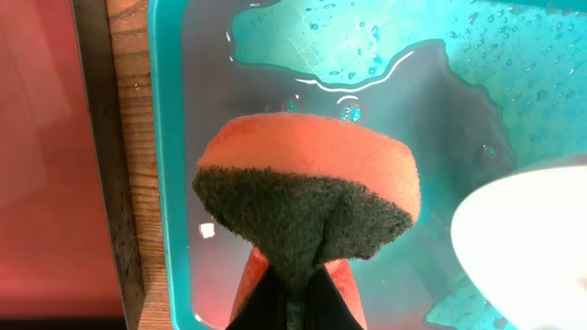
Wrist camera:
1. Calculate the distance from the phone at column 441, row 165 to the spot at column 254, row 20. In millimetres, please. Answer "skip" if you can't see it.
skip
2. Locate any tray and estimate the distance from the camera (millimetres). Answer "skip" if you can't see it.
column 170, row 137, 182 millimeters
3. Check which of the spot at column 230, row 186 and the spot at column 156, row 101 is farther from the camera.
It would be the spot at column 156, row 101.
